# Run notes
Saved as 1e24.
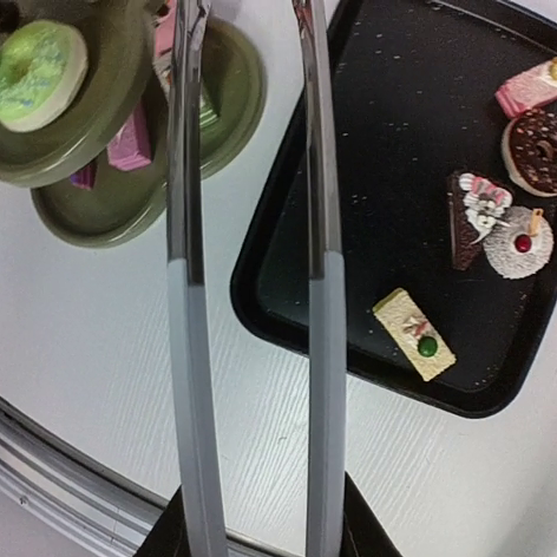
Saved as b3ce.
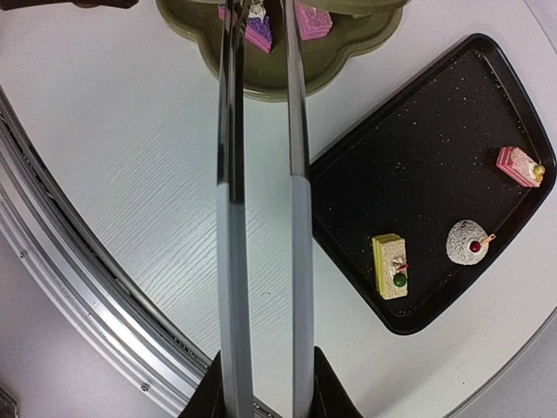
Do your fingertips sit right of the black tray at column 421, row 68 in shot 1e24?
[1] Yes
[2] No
2
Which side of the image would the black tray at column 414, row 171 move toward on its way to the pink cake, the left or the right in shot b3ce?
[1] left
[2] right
2
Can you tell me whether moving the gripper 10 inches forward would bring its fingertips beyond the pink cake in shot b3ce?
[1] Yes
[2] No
1
